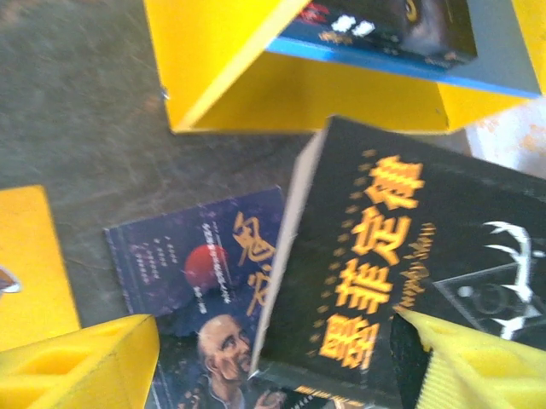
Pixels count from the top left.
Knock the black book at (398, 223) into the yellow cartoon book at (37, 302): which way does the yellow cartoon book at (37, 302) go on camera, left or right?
Left.
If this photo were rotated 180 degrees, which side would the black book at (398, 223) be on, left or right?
Left.
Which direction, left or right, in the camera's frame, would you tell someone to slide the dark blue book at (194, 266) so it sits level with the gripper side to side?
Right.
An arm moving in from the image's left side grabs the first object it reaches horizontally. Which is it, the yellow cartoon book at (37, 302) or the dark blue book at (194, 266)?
The yellow cartoon book.
